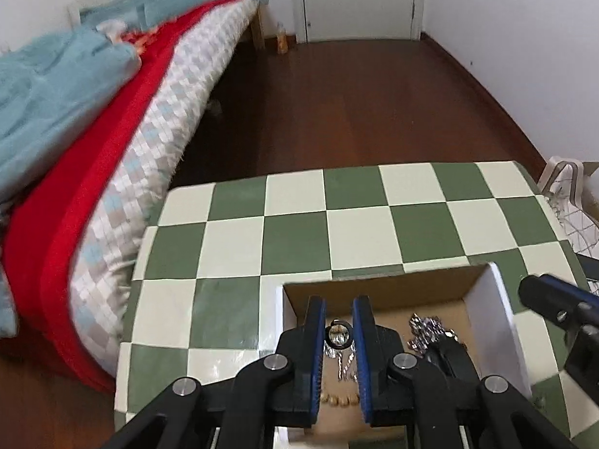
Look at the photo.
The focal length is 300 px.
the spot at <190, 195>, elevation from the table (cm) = 0
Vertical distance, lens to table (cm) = 28
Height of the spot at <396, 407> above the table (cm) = 20
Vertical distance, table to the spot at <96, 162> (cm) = 5
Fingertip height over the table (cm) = 15
